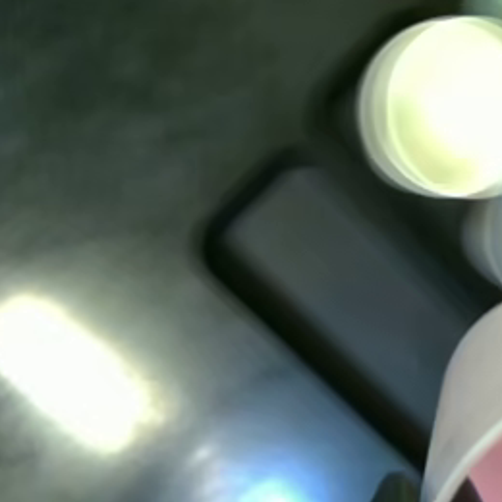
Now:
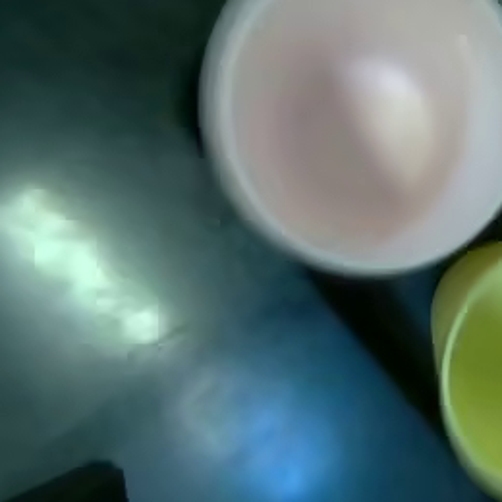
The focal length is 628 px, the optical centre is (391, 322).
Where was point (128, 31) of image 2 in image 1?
[152, 199]
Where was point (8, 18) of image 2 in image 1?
[72, 200]
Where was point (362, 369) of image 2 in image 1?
[338, 409]
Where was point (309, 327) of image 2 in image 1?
[298, 384]
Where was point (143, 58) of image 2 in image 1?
[164, 215]
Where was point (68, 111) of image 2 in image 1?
[116, 256]
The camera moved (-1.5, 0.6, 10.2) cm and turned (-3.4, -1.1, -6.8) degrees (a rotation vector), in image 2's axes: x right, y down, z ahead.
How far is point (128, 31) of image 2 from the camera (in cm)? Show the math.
Same point in image 1: (152, 199)
Lens distortion: small
Without the rotation = (152, 199) rotated by (3.4, 1.1, 6.8) degrees = (181, 134)
Disparity in y = 134 - 31 = 103 px
Pixels from centre = 134 - 322 = -188 px
Depth = (focal length * move down - pixels from centre * move ahead) / disparity = (628 * 0.6 - (-188) * 10.2) / 103 = (376.8 - (-1917.6)) / 103 = 2294.4 / 103 = 22.3 cm
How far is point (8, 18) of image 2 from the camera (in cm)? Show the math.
Same point in image 1: (72, 200)
Lens distortion: small
Without the rotation = (72, 200) rotated by (3.4, 1.1, 6.8) degrees = (101, 126)
Disparity in y = 126 - 18 = 108 px
Pixels from centre = 126 - 322 = -196 px
Depth = (focal length * move down - pixels from centre * move ahead) / disparity = (628 * 0.6 - (-196) * 10.2) / 108 = (376.8 - (-1999.2)) / 108 = 2376 / 108 = 22.0 cm
